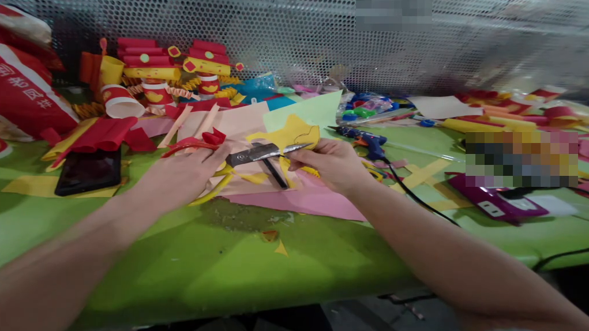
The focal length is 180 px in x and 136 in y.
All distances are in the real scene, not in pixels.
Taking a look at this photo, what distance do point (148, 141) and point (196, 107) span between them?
0.629ft

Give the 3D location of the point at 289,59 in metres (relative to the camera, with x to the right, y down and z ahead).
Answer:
(-0.014, -0.415, 0.530)

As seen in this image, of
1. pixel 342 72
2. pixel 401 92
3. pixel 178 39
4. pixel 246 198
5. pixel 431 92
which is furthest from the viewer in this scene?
pixel 431 92

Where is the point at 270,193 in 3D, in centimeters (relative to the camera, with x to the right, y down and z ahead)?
(-3.8, 5.8, 28.3)

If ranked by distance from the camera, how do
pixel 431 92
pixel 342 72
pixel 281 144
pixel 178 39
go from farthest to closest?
pixel 431 92 > pixel 342 72 > pixel 178 39 > pixel 281 144

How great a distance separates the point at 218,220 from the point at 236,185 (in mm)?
74

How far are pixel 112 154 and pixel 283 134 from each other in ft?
0.982

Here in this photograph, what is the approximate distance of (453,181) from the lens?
42.3cm

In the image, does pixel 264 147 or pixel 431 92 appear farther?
pixel 431 92

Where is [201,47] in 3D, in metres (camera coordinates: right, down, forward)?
(-0.211, -0.364, 0.365)

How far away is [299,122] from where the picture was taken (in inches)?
8.41

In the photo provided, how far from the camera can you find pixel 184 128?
0.331 m

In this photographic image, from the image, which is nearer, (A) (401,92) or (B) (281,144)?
(B) (281,144)

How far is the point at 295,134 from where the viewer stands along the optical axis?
22.1 cm

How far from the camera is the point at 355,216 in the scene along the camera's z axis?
300mm

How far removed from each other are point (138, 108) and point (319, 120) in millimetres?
417

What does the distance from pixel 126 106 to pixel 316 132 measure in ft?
1.312

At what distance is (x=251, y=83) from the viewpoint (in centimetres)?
51.3

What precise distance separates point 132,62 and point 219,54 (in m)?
0.201

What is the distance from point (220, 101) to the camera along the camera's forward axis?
0.444 meters

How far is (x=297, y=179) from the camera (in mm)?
319

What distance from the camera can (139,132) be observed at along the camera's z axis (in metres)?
0.293

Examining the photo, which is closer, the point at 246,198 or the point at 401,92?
the point at 246,198
